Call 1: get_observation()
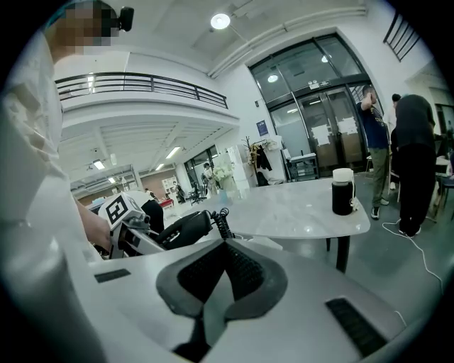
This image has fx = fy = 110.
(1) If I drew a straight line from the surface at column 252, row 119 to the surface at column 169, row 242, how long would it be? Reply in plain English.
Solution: A string stretched from the surface at column 252, row 119 to the surface at column 169, row 242 would measure 12.2 ft.
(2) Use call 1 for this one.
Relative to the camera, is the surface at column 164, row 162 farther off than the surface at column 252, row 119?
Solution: yes
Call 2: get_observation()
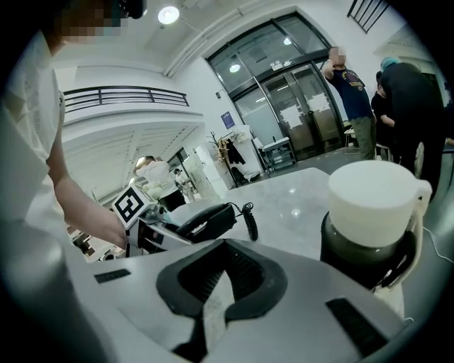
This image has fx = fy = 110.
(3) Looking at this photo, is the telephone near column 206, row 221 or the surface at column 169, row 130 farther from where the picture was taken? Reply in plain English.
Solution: Measured from the camera, the farther of the telephone near column 206, row 221 and the surface at column 169, row 130 is the surface at column 169, row 130.
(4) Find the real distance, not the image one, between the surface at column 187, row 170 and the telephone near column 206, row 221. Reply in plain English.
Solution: The 3D distance between the surface at column 187, row 170 and the telephone near column 206, row 221 comes to 12.5 ft.
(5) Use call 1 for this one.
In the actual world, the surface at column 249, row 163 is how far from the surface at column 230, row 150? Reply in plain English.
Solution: The direct distance between the surface at column 249, row 163 and the surface at column 230, row 150 works out to 2.6 ft.
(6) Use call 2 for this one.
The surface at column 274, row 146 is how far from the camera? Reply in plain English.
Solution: The distance from the camera to the surface at column 274, row 146 is 8.2 ft.
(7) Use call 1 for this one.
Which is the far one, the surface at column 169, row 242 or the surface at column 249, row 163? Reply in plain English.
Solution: Comparing how far the surface at column 169, row 242 and the surface at column 249, row 163 are from the camera, the farther is the surface at column 249, row 163.
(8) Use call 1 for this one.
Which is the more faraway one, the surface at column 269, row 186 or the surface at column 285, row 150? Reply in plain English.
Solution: Out of the surface at column 269, row 186 and the surface at column 285, row 150, the one further from the camera is the surface at column 285, row 150.
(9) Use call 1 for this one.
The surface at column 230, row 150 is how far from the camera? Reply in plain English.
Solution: Relative to the camera, the surface at column 230, row 150 sits at a depth of 11.4 ft.
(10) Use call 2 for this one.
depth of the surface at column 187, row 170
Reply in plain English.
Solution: The picture puts the surface at column 187, row 170 at a depth of 12.2 ft.
